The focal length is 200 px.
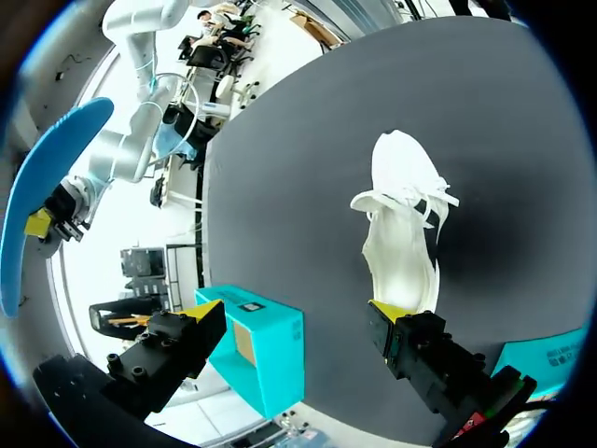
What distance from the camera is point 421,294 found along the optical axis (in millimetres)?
186

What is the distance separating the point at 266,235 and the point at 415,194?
0.390 m

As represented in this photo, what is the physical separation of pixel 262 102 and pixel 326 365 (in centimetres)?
77.7

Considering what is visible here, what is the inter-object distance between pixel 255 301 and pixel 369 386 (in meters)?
0.358

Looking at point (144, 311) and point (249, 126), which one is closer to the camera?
point (249, 126)

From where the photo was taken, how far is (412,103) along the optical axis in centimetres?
24.8

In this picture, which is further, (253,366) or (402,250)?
(253,366)

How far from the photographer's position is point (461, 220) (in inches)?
8.32

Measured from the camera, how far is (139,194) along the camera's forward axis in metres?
2.137

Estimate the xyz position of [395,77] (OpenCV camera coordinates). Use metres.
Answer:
(0.189, -0.293, 0.260)

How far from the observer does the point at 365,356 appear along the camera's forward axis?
0.310m

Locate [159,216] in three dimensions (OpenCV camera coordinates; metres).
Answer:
(-2.015, -0.190, 2.398)

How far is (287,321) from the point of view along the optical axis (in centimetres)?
38.7

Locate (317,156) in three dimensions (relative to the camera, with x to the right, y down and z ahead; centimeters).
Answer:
(4.4, -15.4, 39.8)

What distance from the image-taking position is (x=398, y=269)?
199 millimetres

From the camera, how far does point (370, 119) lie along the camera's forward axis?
0.309m

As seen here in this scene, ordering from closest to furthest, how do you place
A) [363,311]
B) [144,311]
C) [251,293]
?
[363,311], [251,293], [144,311]

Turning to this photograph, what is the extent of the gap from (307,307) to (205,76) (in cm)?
434.3

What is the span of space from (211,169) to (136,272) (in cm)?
204.9

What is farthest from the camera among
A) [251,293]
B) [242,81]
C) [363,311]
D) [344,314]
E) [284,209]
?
[242,81]

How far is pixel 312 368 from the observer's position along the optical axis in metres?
0.399

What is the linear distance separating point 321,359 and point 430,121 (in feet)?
1.725

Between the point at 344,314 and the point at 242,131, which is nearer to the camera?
the point at 344,314
